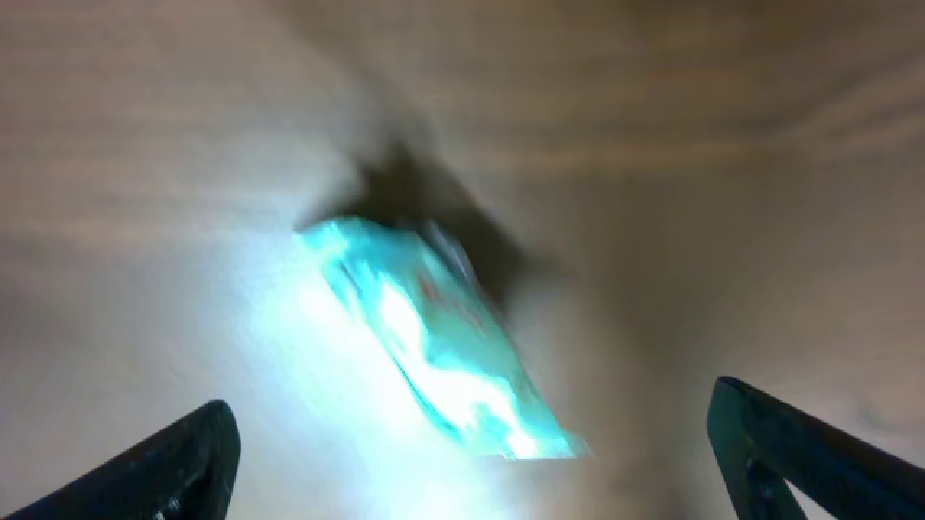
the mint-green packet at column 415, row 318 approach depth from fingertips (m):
0.069
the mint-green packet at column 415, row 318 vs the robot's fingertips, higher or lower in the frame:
higher
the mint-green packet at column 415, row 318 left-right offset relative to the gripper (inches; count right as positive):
-0.6
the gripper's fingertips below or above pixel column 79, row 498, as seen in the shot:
above
